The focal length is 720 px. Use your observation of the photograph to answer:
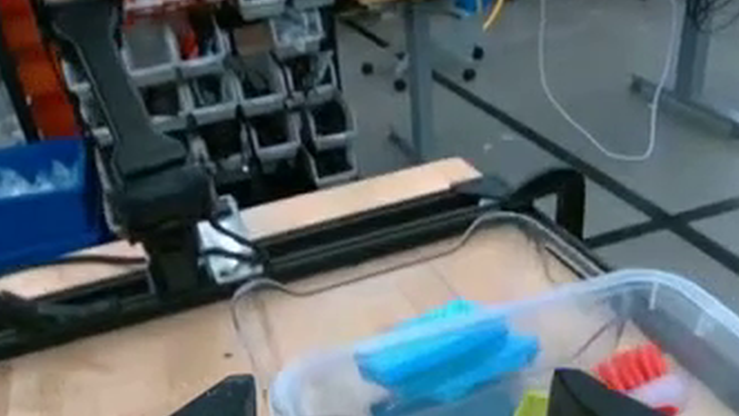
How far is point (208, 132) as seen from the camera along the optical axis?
2337mm

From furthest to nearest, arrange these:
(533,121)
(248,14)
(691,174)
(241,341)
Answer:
(533,121), (691,174), (248,14), (241,341)

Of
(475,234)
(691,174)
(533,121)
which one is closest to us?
(475,234)

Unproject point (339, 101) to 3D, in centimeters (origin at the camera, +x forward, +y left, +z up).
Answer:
(245.4, 10.5, 35.2)

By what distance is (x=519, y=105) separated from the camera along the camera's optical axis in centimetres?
343.0

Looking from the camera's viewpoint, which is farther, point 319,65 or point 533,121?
point 533,121

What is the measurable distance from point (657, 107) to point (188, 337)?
2.977m

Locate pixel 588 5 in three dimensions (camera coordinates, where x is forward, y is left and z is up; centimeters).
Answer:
(483.3, -139.2, 128.2)

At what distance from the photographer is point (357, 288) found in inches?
28.42

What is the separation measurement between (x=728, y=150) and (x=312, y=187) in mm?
1601

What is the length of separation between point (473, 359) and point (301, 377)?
10.7cm

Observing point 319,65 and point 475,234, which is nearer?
point 475,234

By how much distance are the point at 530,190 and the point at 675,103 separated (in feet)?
8.747

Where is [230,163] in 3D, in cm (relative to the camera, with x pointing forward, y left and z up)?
(234.5, 45.6, 14.1)

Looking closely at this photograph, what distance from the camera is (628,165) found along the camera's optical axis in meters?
2.801

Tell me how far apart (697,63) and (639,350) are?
9.691 ft

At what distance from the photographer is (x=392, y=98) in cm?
354.1

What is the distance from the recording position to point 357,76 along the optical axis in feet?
12.644

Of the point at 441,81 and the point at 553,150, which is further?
the point at 441,81

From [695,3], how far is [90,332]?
288.1 centimetres

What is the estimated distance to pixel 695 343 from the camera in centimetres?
41.9

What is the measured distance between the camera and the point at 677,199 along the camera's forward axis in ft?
8.354

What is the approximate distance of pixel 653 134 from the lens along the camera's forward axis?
3.021 metres
